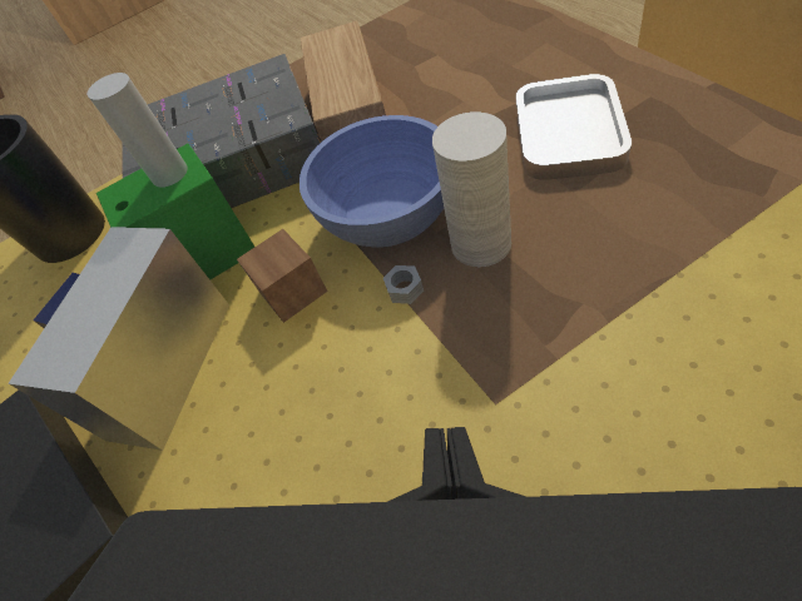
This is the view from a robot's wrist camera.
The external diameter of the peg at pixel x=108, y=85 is 22 mm.
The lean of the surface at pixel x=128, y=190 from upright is 90°.
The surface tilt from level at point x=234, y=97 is 0°.
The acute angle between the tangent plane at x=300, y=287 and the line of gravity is 0°.
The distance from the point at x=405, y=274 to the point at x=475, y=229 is 50 mm.
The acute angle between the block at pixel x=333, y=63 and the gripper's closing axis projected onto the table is 80°.
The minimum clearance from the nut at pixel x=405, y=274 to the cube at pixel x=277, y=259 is 36 mm.
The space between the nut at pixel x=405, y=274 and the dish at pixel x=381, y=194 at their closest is 13 mm.
